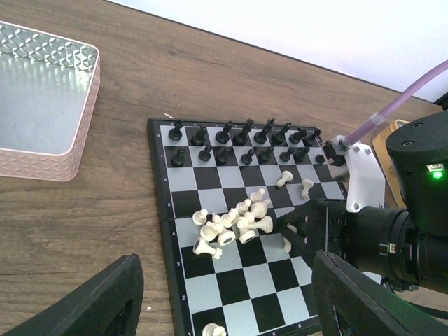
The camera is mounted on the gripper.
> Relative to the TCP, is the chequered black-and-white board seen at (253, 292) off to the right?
yes
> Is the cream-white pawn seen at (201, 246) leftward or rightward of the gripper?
left
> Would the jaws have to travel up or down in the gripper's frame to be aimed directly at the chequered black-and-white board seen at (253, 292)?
down
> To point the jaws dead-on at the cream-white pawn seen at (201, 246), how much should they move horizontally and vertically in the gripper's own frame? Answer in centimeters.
2.6 centimeters left, then 11.4 centimeters down
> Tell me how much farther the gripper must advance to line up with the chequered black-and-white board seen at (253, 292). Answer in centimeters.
approximately 13.4 centimeters
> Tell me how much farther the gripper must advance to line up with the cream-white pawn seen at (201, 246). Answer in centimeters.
approximately 14.6 centimeters
